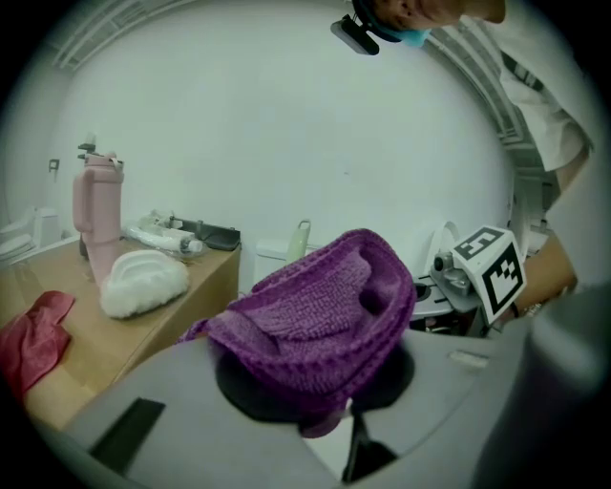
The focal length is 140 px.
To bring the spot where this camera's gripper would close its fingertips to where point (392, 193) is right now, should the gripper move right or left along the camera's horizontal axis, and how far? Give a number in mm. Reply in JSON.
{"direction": "right", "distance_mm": 416}

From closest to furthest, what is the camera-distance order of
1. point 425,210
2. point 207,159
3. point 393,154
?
point 207,159 → point 393,154 → point 425,210

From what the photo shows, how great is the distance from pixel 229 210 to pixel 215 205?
69 mm

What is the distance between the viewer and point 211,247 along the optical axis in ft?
1.613

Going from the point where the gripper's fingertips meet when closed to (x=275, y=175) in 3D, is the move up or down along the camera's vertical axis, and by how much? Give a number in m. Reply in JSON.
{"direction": "up", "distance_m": 0.334}

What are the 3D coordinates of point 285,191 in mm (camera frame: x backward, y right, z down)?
(-571, -86, -214)

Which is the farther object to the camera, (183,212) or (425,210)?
(425,210)

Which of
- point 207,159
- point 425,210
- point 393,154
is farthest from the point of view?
point 425,210

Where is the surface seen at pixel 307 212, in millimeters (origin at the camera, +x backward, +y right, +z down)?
(-601, 5, -131)

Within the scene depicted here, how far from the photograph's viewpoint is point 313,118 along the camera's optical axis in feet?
1.684

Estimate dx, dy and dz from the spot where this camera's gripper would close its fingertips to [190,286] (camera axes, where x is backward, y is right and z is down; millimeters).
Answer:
(-143, -257, 38)

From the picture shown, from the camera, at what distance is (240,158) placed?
0.516 metres

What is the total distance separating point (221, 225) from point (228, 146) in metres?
0.343

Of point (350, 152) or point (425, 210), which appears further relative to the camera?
point (425, 210)

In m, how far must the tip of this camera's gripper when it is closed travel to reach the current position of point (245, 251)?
0.565

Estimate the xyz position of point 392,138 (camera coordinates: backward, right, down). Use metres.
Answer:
(-0.570, 0.437, -0.536)

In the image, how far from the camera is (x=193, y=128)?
44.3cm

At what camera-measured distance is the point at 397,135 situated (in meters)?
0.568

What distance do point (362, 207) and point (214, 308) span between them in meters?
0.686

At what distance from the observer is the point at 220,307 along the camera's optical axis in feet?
1.344

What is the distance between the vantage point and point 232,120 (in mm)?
468

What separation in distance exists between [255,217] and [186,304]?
0.429 meters

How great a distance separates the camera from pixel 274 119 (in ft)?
1.622

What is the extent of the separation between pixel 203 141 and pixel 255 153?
0.252 m

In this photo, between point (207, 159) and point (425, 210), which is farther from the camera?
point (425, 210)

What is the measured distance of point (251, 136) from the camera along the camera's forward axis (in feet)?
1.640

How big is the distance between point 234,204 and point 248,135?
30.5 centimetres
